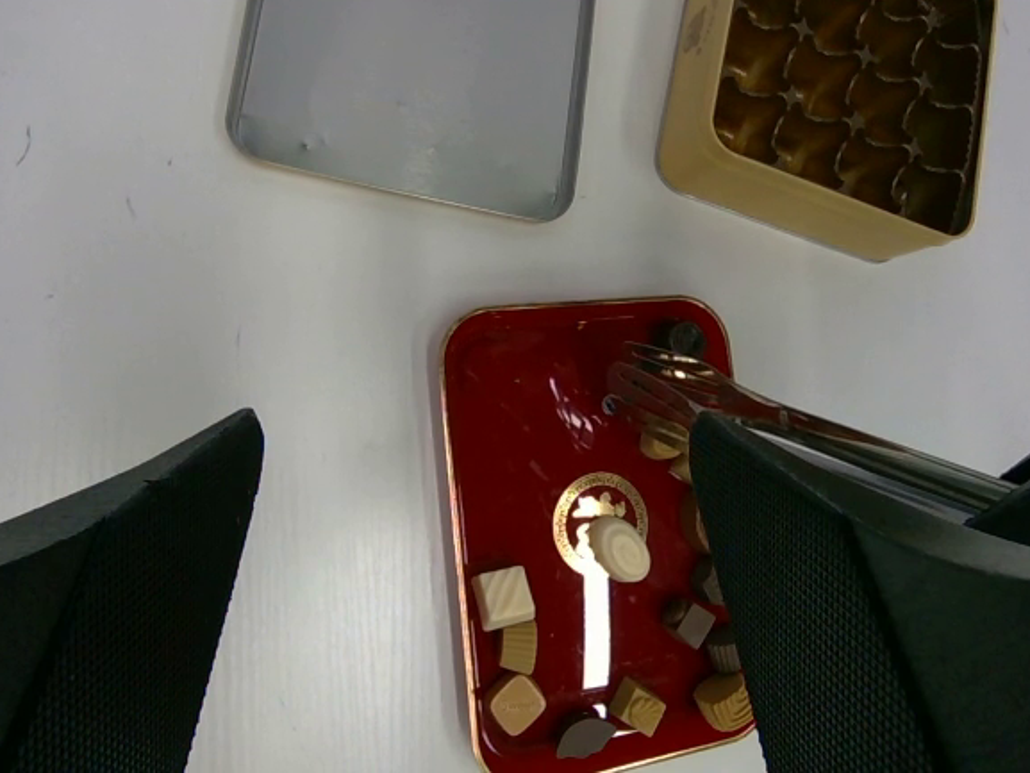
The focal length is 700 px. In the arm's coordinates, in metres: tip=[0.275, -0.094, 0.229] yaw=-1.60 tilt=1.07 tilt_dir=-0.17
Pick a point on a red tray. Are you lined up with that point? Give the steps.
Red tray: at (534, 447)
Going straight down, the gripper lands at: (369, 455)
Offset right in the picture ~ 0.087 m
Offset up in the picture ~ 0.006 m
Picture right, in the arm's axes = (cos(yaw), sin(yaw)) = (cos(-1.60), sin(-1.60)) = (-0.029, -1.000)
Picture up, in the arm's axes = (-sin(yaw), cos(yaw)) = (1.000, -0.029)
Move = offset right * picture right + offset up * picture up = 0.087 * (-0.029, -1.000) + 0.006 * (1.000, -0.029) = (0.003, -0.087) m
New position = tip + move = (0.275, -0.094) + (0.003, -0.087) = (0.278, -0.181) m
Length of the move = sqrt(0.003**2 + (-0.087)**2) = 0.087 m
Lined up (within 0.02 m)? 0.087 >= 0.02, so no
